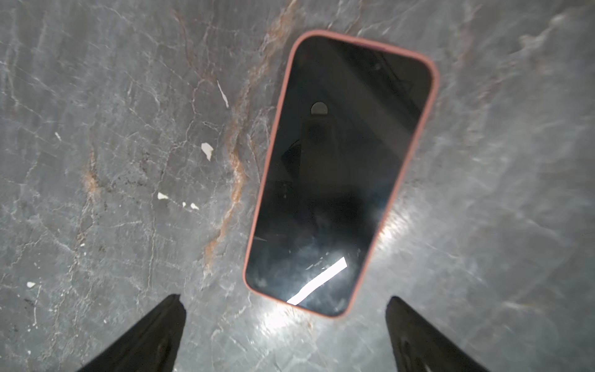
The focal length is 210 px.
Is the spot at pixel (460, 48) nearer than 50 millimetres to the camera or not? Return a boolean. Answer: false
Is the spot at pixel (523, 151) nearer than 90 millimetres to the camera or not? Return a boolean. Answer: false
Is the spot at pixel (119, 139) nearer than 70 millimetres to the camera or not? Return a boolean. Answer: false
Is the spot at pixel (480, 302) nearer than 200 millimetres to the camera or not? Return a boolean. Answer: true
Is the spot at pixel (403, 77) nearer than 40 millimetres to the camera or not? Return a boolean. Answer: false
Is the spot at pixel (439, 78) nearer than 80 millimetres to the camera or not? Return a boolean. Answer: false
